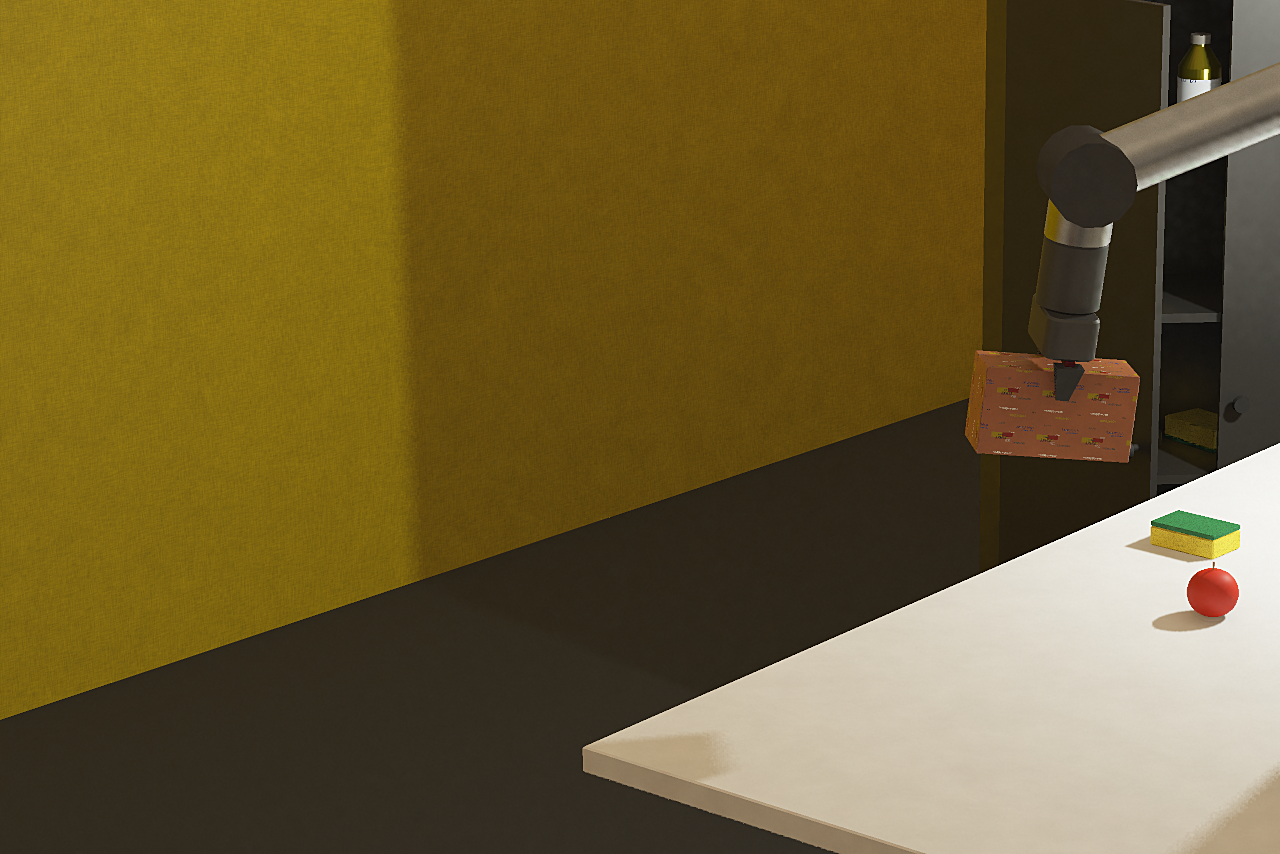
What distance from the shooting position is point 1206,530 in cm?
400.0

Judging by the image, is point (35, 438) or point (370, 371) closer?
point (35, 438)

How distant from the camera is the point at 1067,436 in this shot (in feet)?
11.752

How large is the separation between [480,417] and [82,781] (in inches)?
51.05

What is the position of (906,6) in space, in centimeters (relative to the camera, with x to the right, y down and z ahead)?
(57.4, -90.5, 697.7)

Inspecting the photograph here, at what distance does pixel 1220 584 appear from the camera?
3761 millimetres

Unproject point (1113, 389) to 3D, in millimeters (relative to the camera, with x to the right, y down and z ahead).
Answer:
(522, -41, 3571)

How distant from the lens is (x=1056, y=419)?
357.5cm

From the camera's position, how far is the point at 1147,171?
3.486 meters

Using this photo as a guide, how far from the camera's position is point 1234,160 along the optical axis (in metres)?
4.860

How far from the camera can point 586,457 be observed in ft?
21.339

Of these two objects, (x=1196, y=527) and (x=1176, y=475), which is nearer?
(x=1196, y=527)

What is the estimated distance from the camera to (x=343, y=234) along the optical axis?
19.432 feet

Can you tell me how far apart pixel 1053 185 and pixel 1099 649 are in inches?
22.22

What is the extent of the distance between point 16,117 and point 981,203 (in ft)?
8.690

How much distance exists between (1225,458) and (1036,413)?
1.495 meters

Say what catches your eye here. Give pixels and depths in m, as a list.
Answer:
- sponge [1195,534]: 3.996 m

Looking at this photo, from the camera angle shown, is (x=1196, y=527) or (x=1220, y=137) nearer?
(x=1220, y=137)
